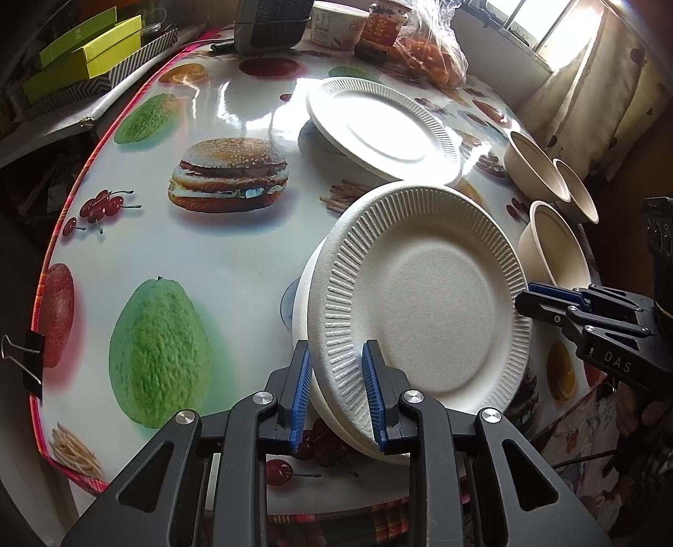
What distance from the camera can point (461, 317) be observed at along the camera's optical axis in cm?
15.6

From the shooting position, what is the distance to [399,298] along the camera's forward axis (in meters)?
0.14

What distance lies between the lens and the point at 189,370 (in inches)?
4.84

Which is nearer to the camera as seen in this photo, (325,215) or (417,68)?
(325,215)

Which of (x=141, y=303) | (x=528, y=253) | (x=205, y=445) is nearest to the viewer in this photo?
(x=205, y=445)

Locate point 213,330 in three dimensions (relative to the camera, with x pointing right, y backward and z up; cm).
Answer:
(-6.9, -13.5, -2.7)

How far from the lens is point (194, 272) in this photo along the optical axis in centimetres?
14.3

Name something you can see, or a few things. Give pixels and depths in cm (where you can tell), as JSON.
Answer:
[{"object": "large beige bowl", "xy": [555, 252], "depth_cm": 22.4}, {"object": "ribbed paper plate", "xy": [420, 303], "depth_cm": 14.8}, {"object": "curtain", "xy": [601, 84]}, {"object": "fruit-print table", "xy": [236, 261], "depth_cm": 15.2}]

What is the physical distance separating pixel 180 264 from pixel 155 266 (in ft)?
0.06

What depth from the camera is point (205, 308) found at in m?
0.14

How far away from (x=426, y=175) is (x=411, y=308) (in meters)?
0.14

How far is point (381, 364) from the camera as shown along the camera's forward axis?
10.1cm

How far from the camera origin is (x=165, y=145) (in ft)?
0.55

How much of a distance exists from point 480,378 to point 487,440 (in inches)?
4.59

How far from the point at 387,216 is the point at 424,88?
0.37 meters

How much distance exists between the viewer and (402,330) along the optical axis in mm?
141

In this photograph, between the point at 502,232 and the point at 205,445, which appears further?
the point at 502,232

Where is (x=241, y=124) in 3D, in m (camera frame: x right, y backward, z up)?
(-0.086, -0.195, 0.145)
